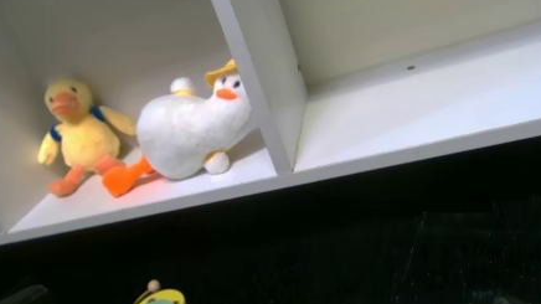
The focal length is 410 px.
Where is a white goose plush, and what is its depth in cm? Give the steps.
Position in the image: (191, 127)
Edges: (160, 97), (188, 175)
Span in the image = √((188 - 160)² + (175 - 97)²) = 83 px
Real span ≈ 7.4 cm
Distance from the camera = focal length · real span / span in the image = 410 · 7.4 / 83 = 36.6 cm
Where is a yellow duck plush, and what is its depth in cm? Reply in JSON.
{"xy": [83, 135], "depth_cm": 45.9}
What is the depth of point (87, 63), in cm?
49.2
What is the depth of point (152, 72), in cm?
48.5
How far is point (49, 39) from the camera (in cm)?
48.5
